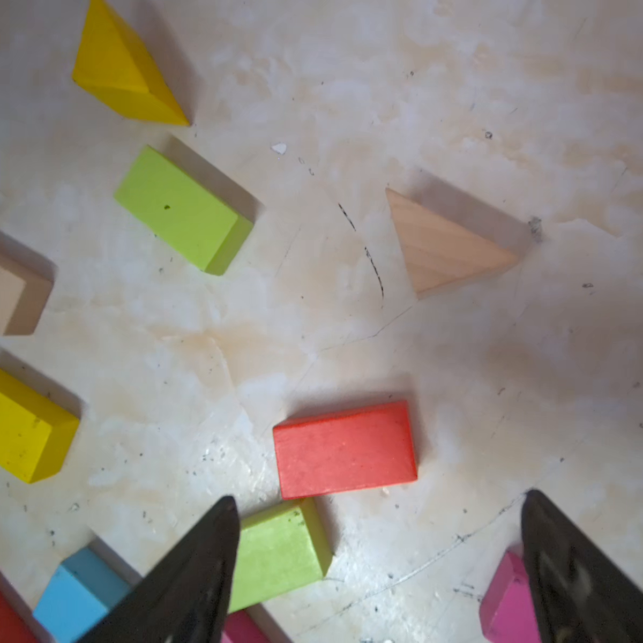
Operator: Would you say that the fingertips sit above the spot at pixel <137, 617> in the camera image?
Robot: Yep.
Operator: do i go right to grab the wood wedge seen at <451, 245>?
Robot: Yep
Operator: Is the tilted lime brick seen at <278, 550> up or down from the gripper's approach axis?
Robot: Go down.
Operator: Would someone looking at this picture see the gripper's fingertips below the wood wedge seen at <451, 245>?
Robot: Yep.
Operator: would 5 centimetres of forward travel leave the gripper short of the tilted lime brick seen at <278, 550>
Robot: Nope
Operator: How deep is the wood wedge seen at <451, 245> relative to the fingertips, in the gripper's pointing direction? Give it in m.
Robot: Looks like 0.069 metres.
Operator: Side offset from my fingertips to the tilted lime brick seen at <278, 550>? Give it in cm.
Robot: 4.1 centimetres left or so.
